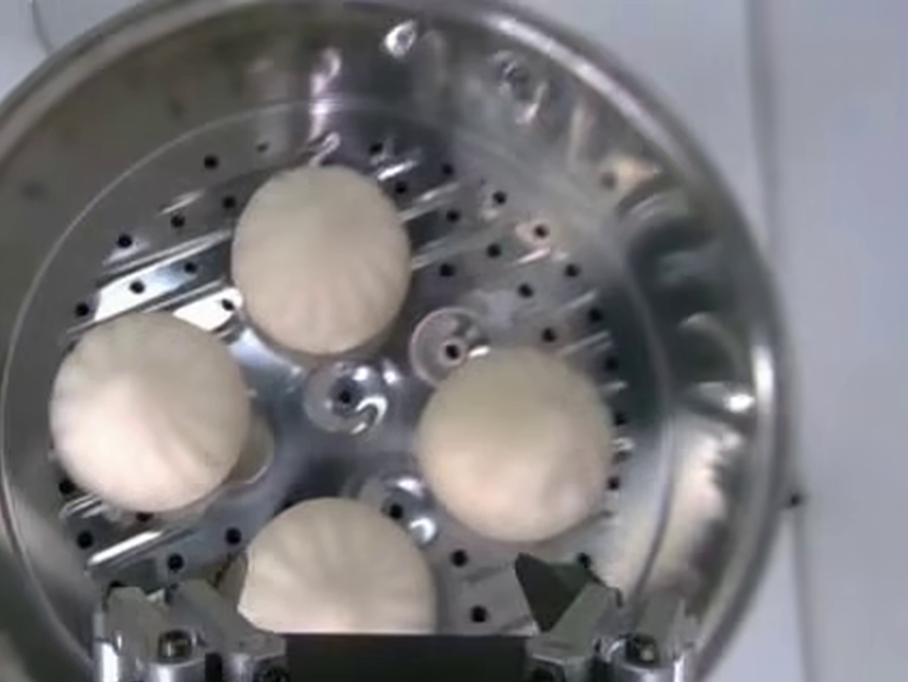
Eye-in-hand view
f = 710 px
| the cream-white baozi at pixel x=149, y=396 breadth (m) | 0.07 |
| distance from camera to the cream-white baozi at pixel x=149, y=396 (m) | 0.25 |
